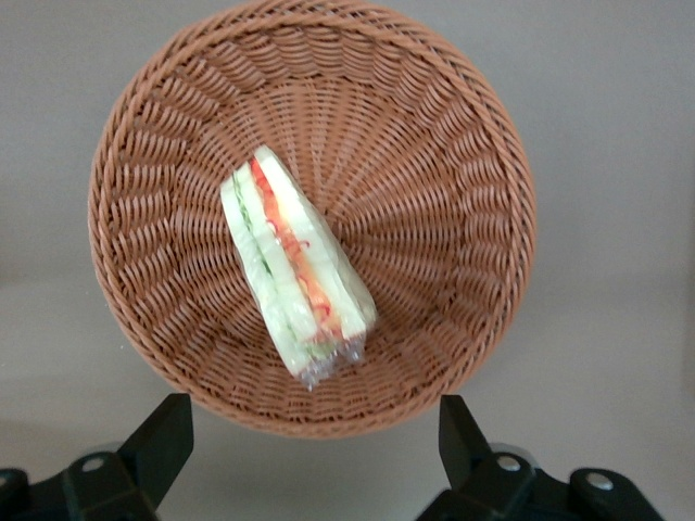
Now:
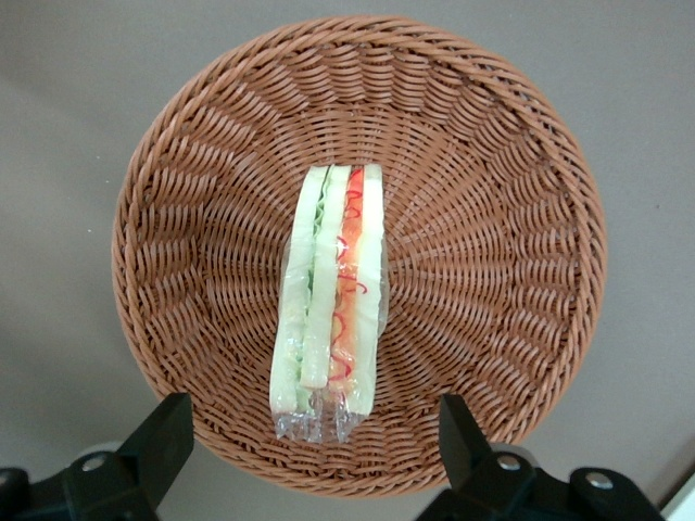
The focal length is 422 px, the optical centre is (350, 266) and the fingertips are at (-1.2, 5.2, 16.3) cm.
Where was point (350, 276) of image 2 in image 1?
[291, 242]
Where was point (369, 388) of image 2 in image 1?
[352, 310]
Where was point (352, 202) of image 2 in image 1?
[263, 187]
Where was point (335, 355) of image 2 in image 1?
[313, 305]
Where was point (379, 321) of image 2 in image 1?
[331, 259]
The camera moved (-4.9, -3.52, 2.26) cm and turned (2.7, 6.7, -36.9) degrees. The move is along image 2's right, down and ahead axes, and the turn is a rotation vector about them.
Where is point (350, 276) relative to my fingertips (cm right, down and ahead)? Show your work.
Match in image 1: (291, 242)
Lens distortion: small
Corrected for the turn = (291, 242) rotated by (-2.7, -6.7, 36.9) degrees = (264, 214)
Shift in x = 264 − 350 = -86 px
Pixels from centre = 264 − 350 = -86 px
Depth = (focal length × move right − pixels from centre × move ahead) ÷ shift = (422 × (-4.9) − (-86) × 2.26) ÷ (-86) = (-2067.8 − (-194.36)) ÷ (-86) = -1873.44 ÷ (-86) = 21.8 cm
Right of the camera = (x − centre x) × depth ÷ focal length = (350 − 350) × 21.8 ÷ 422 = 0.0 cm
Down from the camera = (y − centre y) × depth ÷ focal length = (276 − 266) × 21.8 ÷ 422 = 0.5 cm
Offset = (right, down, depth) − fingertips = (0.0, 0.5, 21.8) − (-1.2, 5.2, 16.3) = (1.2, -4.7, 5.5) cm
Between the fingers? no
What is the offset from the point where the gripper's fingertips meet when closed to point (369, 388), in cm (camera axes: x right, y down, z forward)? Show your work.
Match in image 1: (352, 310)
Lens distortion: small
Corrected for the turn = (352, 310) rotated by (-2.7, -6.7, 36.9) degrees = (272, 306)
Shift in x = 272 − 369 = -97 px
Pixels from centre = 272 − 350 = -78 px
Depth = (focal length × move right − pixels from centre × move ahead) ÷ shift = (422 × (-4.9) − (-78) × 2.26) ÷ (-97) = (-2067.8 − (-176.28)) ÷ (-97) = -1891.52 ÷ (-97) = 19.5 cm
Right of the camera = (x − centre x) × depth ÷ focal length = (369 − 350) × 19.5 ÷ 422 = 0.9 cm
Down from the camera = (y − centre y) × depth ÷ focal length = (388 − 266) × 19.5 ÷ 422 = 5.6 cm
Offset = (right, down, depth) − fingertips = (0.9, 5.6, 19.5) − (-1.2, 5.2, 16.3) = (2.1, 0.4, 3.2) cm
Between the fingers? no
